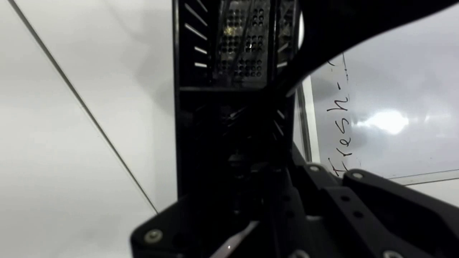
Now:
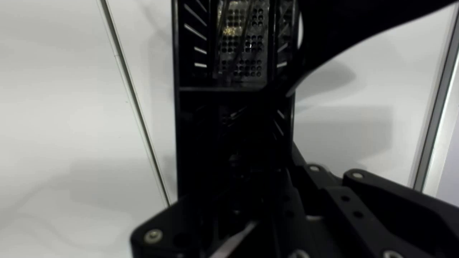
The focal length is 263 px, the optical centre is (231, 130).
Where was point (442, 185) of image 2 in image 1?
[319, 129]
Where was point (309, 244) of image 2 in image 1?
on the gripper
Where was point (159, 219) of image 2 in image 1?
on the gripper
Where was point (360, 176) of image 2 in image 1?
on the gripper
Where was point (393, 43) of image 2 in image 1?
hidden
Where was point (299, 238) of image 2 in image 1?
on the gripper
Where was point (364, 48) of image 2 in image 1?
hidden
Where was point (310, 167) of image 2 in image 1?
on the gripper
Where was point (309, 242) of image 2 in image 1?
on the gripper
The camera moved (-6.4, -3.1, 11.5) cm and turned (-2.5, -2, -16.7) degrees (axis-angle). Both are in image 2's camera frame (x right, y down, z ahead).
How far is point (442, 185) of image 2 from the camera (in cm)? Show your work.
Same point in image 1: (319, 129)
Lens distortion: small
Corrected for the turn = (319, 129) rotated by (2.5, 2, 16.7) degrees = (327, 145)
Shift in x = 327 - 442 = -115 px
Pixels from centre = 327 - 231 = 96 px
Depth = (focal length × move right - pixels from centre × move ahead) / shift = (263 × (-6.4) - 96 × 11.5) / (-115) = (-1683.2 - 1104) / (-115) = -2787.2 / (-115) = 24.2 cm
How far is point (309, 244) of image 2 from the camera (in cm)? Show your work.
Same point in image 1: it moves with the camera, so can't triangulate
Depth by eye ≈ 7.3 cm
